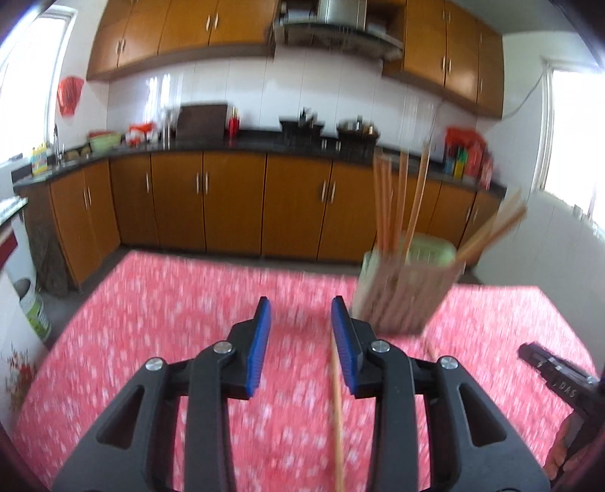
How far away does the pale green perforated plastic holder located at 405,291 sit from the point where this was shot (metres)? 0.283
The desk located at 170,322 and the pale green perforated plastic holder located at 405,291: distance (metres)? 0.335
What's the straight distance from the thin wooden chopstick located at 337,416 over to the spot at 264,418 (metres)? 0.081
